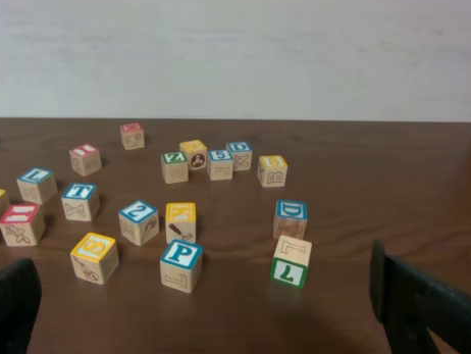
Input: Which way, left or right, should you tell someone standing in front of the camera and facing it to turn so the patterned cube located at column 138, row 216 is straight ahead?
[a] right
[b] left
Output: [a]
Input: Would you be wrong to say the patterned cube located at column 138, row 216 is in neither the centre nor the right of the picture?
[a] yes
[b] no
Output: [b]
